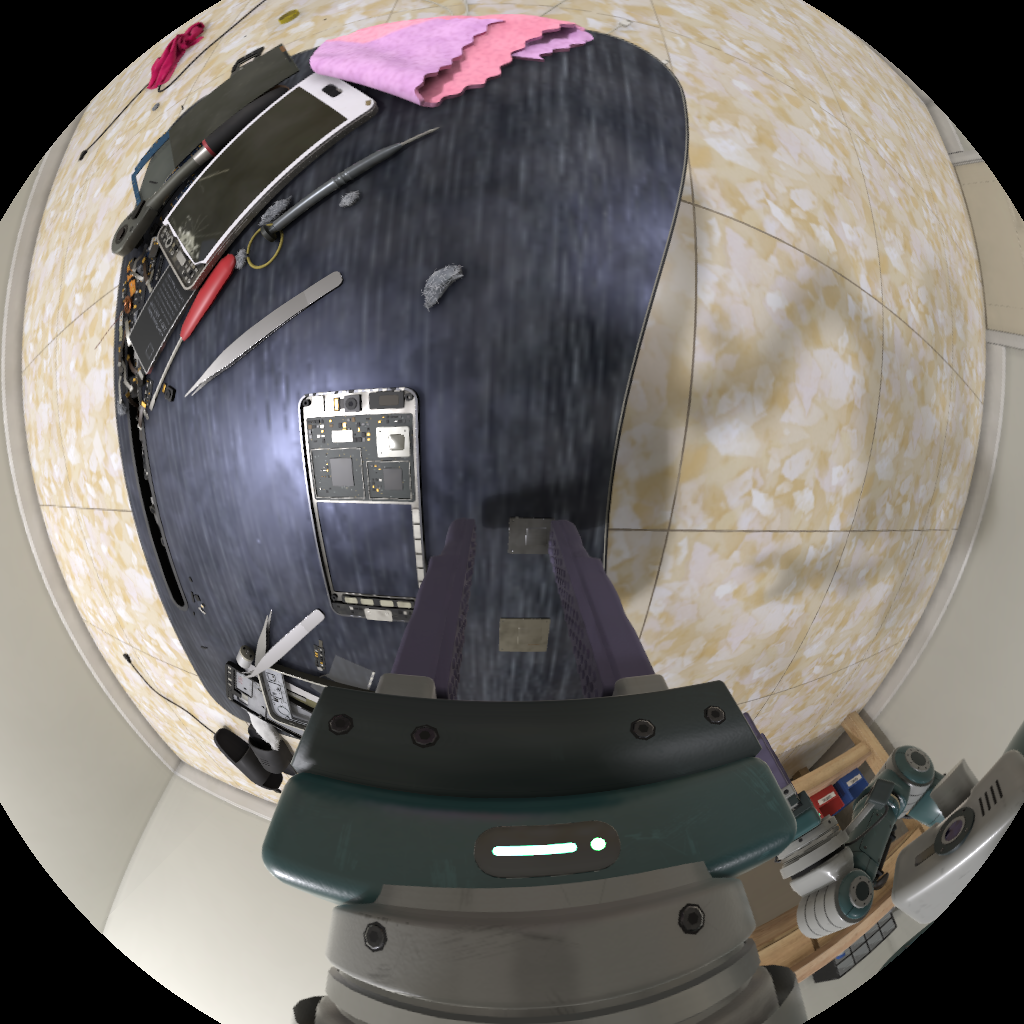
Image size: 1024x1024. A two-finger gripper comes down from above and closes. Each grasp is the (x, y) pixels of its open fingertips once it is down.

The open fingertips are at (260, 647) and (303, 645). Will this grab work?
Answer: No

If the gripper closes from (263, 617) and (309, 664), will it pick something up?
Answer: Yes

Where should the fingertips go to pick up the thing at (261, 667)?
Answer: [[270, 627], [301, 656]]

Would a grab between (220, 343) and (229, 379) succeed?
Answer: Yes

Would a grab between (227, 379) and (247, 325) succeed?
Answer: No

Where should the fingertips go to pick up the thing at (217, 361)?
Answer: [[229, 328], [245, 375]]

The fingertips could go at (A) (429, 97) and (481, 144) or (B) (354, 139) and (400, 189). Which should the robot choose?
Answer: B

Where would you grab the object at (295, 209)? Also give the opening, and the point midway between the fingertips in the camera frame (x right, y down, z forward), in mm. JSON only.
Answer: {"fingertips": [[337, 166], [357, 195]], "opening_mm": 29, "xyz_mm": [-86, -173, 112]}

